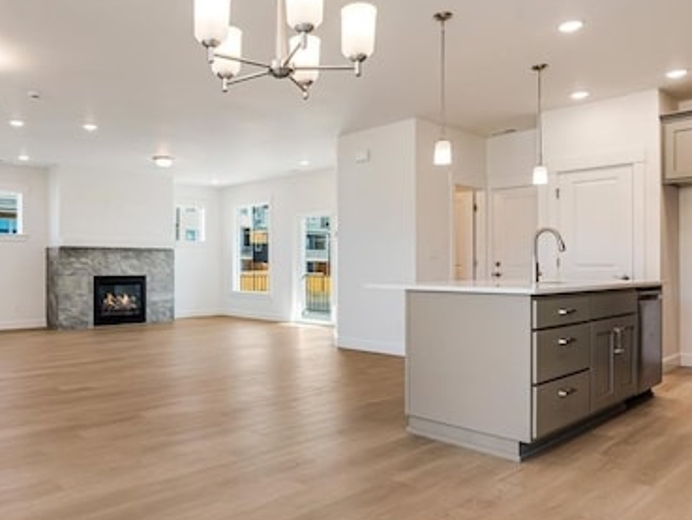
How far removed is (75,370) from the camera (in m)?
5.60

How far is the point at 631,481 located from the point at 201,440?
2319 mm

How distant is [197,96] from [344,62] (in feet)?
5.22

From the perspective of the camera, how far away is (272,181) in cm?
1117

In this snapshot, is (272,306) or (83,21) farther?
(272,306)

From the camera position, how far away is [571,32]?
4.59 metres

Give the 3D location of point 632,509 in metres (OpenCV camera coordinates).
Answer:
(1.24, 1.11, 2.69)

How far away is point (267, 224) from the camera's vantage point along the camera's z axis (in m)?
11.3

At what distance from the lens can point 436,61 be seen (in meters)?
5.07

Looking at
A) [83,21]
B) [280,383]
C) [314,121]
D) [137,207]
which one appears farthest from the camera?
[137,207]

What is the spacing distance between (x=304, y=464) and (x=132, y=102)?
14.7ft

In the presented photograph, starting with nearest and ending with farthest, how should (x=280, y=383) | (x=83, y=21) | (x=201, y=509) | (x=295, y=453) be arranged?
(x=201, y=509) < (x=295, y=453) < (x=83, y=21) < (x=280, y=383)

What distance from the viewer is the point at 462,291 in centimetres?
354

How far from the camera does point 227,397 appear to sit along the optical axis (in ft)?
15.1

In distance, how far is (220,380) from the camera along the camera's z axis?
17.3 ft

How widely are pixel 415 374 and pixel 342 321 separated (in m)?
3.82

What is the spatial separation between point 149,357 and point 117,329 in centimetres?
331

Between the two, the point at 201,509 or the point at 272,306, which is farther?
the point at 272,306

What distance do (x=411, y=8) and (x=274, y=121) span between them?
3.09 meters

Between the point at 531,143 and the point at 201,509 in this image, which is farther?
the point at 531,143

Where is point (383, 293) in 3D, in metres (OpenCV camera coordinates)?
(0.42, 0.42, 7.11)

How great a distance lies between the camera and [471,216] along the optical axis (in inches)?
324

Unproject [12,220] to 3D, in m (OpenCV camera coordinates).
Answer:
(-5.79, -0.69, 9.30)
